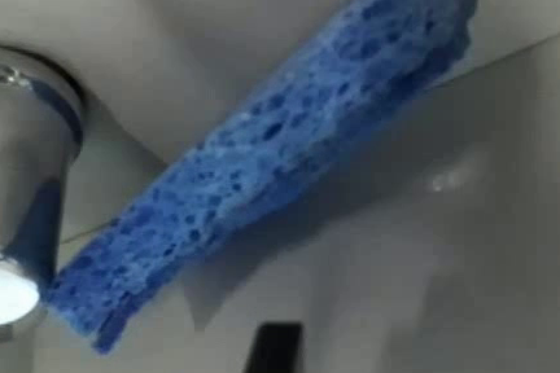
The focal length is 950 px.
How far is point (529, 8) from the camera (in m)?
0.25
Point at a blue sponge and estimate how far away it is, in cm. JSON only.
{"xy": [390, 43], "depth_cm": 17.6}
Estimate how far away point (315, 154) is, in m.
0.18
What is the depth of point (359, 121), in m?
0.18
